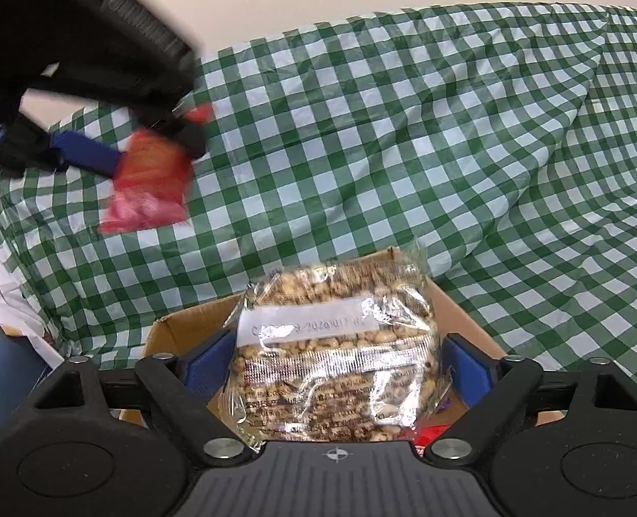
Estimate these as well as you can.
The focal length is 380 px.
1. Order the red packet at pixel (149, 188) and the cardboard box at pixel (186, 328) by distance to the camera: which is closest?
The red packet
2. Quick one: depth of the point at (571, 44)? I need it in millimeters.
631 millimeters
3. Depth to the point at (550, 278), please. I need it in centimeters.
48.6 centimeters
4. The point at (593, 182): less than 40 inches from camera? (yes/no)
Yes
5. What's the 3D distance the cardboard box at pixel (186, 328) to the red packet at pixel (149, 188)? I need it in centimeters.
27.4 centimeters
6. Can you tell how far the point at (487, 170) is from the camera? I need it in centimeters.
59.1 centimeters
